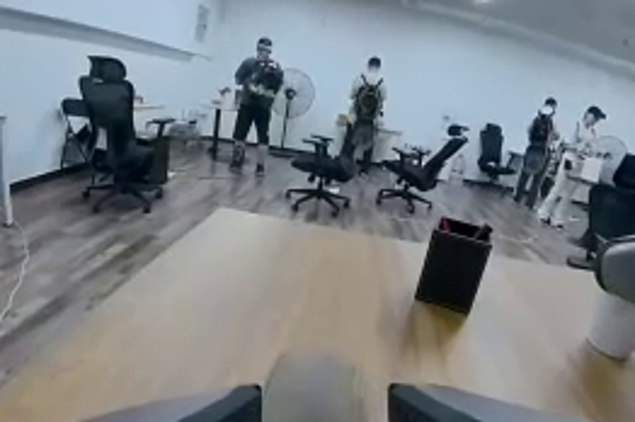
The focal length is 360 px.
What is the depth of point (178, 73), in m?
4.912
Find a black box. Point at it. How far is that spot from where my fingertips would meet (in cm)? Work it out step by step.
Where the fingertips would meet: at (367, 371), depth ≈ 11.0 cm
Black box: at (461, 246), depth ≈ 50.4 cm
Ahead = object depth - fingertip depth = 50.4 - 11.0 = 39.4 cm
Right of the fingertips ≈ 16.2 cm
Down from the fingertips ≈ 0.8 cm
Distance = sqrt(ahead^2 + right^2 + down^2) = sqrt(39.4^2 + 16.2^2 + 0.8^2) = 42.6 cm
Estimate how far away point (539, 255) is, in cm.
333.2
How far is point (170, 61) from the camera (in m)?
4.648
